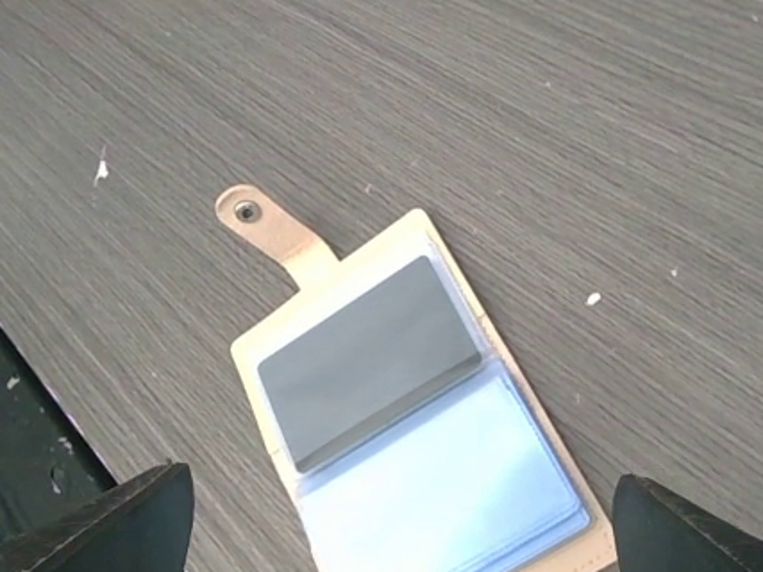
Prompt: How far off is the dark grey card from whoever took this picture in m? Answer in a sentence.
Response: The scene depth at the dark grey card is 0.30 meters.

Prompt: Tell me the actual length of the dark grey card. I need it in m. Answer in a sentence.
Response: Lengthwise, the dark grey card comes in at around 0.08 meters.

